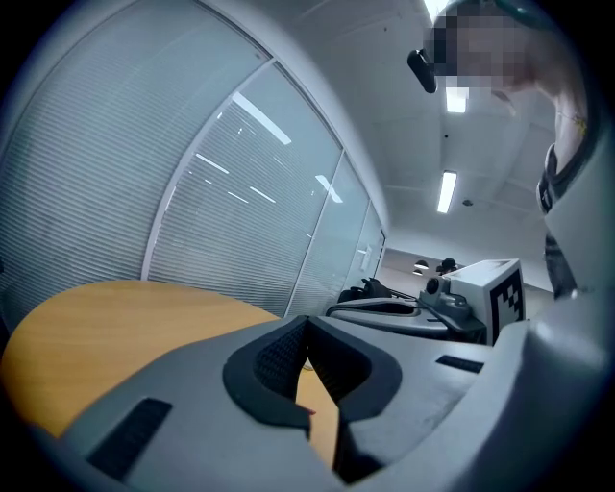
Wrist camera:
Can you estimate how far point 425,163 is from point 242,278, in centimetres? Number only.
338.3
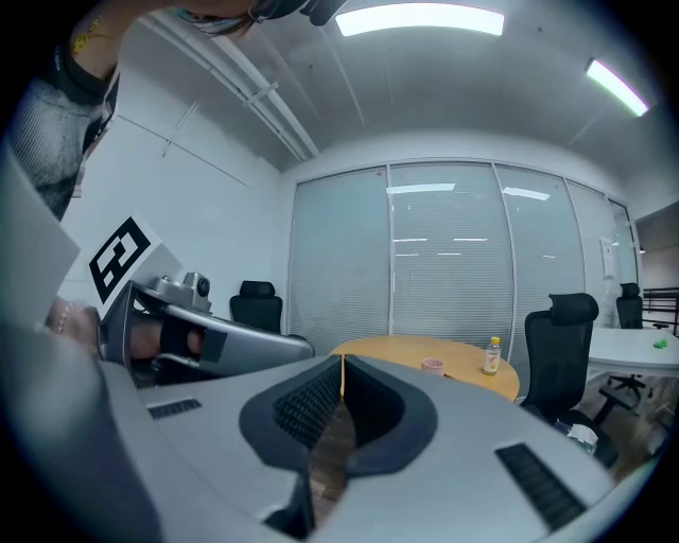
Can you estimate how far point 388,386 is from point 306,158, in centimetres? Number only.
231.9
